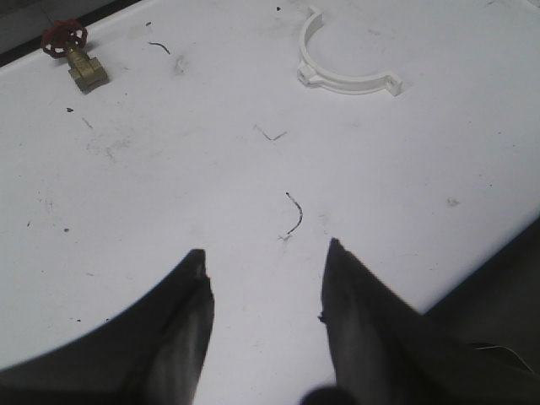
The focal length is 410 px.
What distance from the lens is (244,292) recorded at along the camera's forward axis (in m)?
0.344

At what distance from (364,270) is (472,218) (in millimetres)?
303

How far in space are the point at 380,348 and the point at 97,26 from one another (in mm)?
542

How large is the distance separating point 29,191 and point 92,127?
88 millimetres

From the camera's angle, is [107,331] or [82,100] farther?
[82,100]

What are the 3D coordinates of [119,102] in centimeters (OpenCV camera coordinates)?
(-16.5, -8.9, 45.4)

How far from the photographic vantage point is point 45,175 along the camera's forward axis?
412mm

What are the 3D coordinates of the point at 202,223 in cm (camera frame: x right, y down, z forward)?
(-6.2, 3.6, 37.8)

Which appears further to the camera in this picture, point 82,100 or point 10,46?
point 10,46

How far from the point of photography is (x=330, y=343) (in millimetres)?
112

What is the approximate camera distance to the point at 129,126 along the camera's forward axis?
437 millimetres

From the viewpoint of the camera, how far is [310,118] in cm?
43.0

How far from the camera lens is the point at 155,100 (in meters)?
0.452

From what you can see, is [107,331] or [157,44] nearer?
[107,331]

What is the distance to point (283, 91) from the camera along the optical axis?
1.474 feet

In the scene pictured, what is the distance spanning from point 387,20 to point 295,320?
36.3 centimetres

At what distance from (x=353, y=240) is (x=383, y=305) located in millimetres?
279

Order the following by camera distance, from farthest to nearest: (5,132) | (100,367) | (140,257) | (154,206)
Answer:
(5,132) > (154,206) > (140,257) > (100,367)

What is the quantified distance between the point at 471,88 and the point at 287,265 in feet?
0.896

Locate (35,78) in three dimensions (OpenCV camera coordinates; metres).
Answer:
(-0.269, -0.121, 0.477)

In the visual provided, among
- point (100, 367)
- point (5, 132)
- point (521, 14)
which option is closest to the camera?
point (100, 367)

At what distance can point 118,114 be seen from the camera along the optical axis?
1.463 ft

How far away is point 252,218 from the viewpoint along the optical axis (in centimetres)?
37.7
